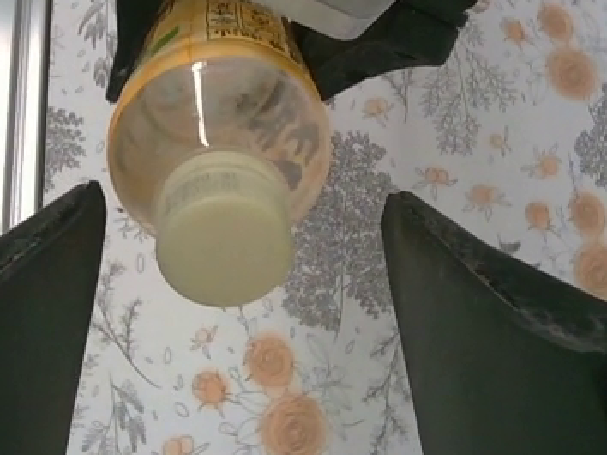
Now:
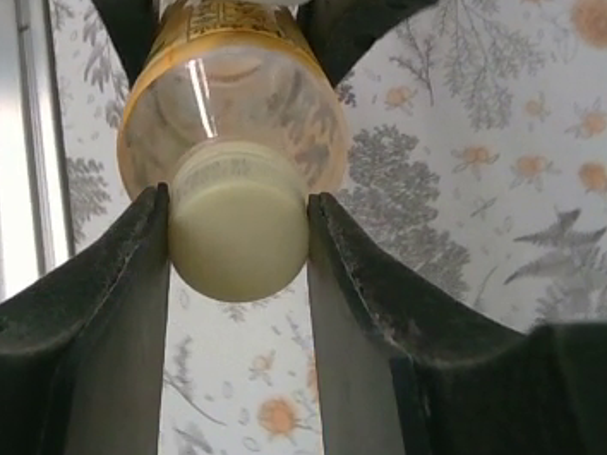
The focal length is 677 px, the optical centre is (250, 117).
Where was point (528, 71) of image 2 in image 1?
[499, 106]
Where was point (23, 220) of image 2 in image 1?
out of view
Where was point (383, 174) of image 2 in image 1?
[348, 177]
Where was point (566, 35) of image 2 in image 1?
[539, 79]
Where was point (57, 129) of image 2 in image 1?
[43, 77]
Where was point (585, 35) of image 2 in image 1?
[556, 82]
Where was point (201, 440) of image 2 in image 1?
[134, 399]
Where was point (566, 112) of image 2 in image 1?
[525, 151]
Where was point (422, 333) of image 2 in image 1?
on the gripper
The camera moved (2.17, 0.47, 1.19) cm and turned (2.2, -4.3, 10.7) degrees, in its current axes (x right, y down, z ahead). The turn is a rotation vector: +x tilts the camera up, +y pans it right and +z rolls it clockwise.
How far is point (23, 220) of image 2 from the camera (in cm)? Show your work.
Match in image 1: out of view, so can't triangulate
Depth ≈ 40.8 cm
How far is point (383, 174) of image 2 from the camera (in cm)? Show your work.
Match in image 1: (348, 177)
Lens distortion: small
Corrected for the turn = (348, 177) rotated by (-2.2, 4.3, -10.7) degrees = (413, 180)
Disparity in x = 413 − 383 = 30 px
Pixels from centre = 413 − 250 = 163 px
Depth = (focal length × move right − pixels from centre × move ahead) ÷ disparity = (677 × 2.17 − 163 × 1.19) ÷ 30 = (1469.09 − 193.97) ÷ 30 = 1275.12 ÷ 30 = 42.5 cm
